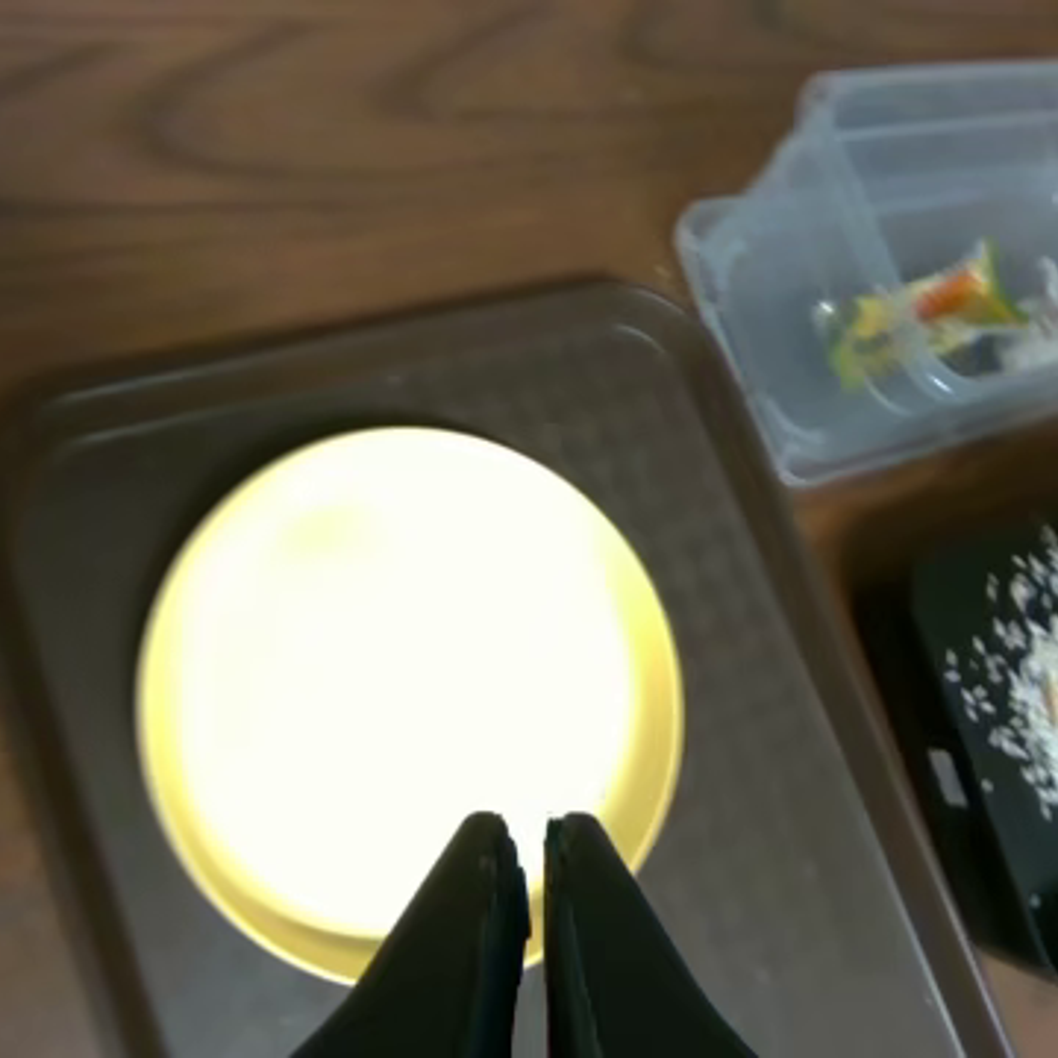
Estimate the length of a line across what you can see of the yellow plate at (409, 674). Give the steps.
Actual span ≈ 18.9 cm
Opposite edges: (146, 770), (662, 608)
Span in the image = √((662 − 146)² + (770 − 608)²) = 541 px
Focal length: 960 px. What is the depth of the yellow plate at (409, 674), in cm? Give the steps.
Distance from the camera = focal length × actual span ÷ span in the image = 960 × 18.9 ÷ 541 = 33.5 cm
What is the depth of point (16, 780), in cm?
28.7
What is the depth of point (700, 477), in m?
0.41
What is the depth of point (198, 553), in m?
0.31
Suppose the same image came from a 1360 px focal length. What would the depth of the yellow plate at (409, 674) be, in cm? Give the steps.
Distance from the camera = focal length × actual span ÷ span in the image = 1360 × 18.9 ÷ 541 = 47.5 cm
